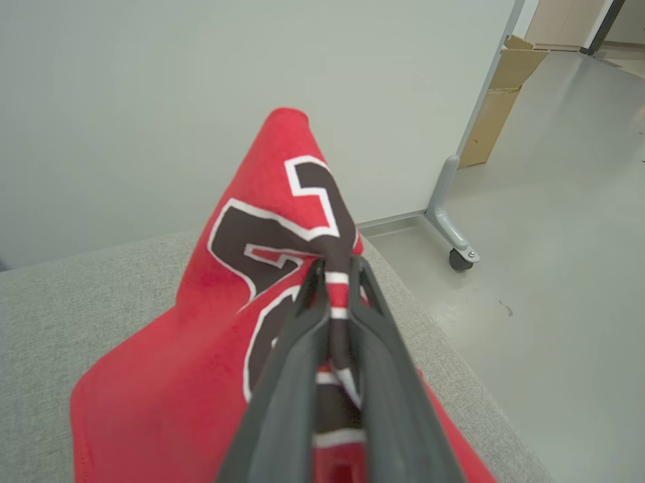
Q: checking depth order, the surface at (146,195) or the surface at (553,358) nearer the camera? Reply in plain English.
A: The surface at (146,195) is closest.
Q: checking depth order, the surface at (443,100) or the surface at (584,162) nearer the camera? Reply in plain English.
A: The surface at (443,100) is closest.
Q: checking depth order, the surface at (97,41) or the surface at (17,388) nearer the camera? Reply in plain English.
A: The surface at (17,388) is closest.
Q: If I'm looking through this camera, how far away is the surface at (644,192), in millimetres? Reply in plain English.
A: It's about 1314 mm away.
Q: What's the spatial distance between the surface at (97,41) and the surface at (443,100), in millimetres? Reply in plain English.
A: Estimated: 619 mm.
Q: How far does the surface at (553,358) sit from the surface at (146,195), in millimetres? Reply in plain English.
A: roughly 964 mm
